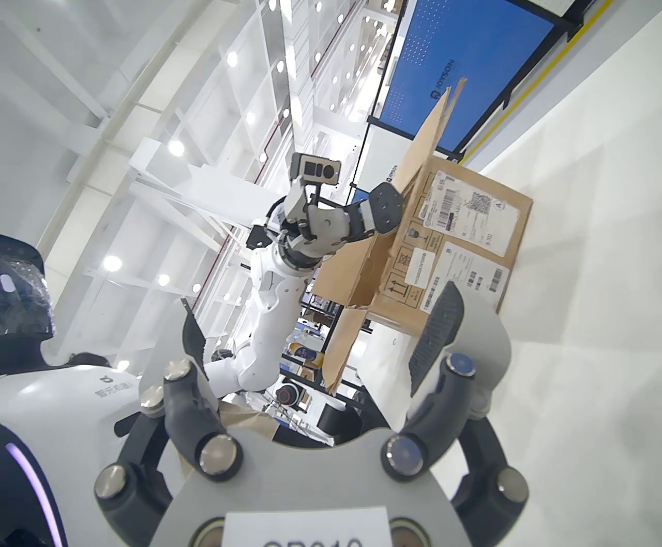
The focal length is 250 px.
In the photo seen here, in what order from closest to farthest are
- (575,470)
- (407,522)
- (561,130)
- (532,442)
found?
1. (407,522)
2. (575,470)
3. (532,442)
4. (561,130)

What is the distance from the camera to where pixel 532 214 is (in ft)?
1.087

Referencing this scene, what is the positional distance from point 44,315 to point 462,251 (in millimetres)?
699

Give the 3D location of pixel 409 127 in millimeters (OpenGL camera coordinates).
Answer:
(978, 1615, -2733)

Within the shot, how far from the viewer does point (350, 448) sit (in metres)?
0.061

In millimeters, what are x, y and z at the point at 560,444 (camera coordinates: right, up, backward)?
(198, -142, -189)

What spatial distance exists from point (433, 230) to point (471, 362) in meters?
0.297

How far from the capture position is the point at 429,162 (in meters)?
0.343

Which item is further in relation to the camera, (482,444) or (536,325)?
(536,325)

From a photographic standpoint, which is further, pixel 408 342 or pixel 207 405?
pixel 408 342

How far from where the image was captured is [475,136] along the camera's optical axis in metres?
2.615

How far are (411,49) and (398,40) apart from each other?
0.439 ft

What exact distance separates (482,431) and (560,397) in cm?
21.6

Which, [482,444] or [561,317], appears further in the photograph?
[561,317]

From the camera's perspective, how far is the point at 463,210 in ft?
1.108

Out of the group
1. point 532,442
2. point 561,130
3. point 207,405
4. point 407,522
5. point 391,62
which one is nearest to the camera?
point 407,522

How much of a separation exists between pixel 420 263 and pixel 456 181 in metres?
0.130

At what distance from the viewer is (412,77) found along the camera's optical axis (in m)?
2.207

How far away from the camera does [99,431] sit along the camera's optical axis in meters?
0.315

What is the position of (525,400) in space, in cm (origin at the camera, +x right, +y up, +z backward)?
(20.6, -13.0, -24.1)

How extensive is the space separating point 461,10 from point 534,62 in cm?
68.3

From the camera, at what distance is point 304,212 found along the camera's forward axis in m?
0.260

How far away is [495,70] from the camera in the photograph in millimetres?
1859
